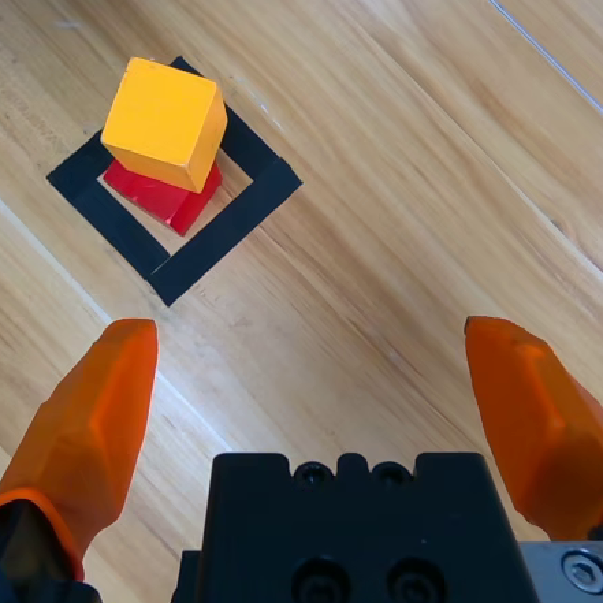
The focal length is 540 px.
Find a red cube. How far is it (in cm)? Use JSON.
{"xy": [166, 193], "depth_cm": 26.0}
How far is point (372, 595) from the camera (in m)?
0.07
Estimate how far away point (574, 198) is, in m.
0.30
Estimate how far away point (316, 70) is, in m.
0.31
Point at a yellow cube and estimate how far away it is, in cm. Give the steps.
Location: (164, 121)
Edges: (111, 105), (221, 143)
Span in pixels = sqrt((221 - 111)^2 + (143 - 105)^2) = 116 px
Physical span: about 5.2 cm
Distance = focal length * physical span / span in pixels = 540 * 5.2 / 116 = 24.2 cm
